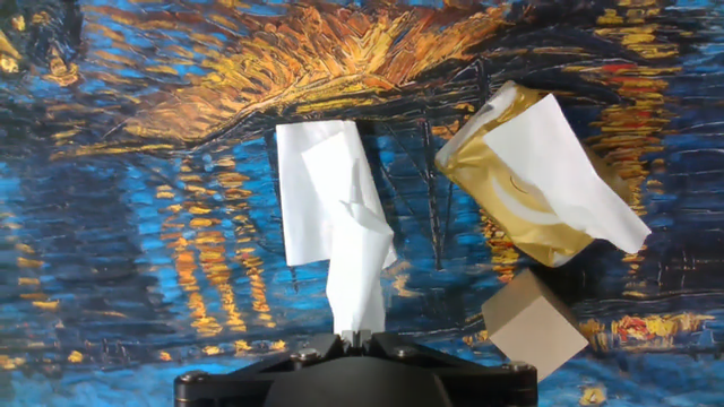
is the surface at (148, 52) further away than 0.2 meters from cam yes
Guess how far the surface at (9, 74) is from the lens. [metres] 0.476
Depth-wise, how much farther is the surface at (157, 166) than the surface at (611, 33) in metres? 0.075
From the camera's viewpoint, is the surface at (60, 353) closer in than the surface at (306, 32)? no
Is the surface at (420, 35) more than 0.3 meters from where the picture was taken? yes
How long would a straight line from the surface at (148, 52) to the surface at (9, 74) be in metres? 0.141
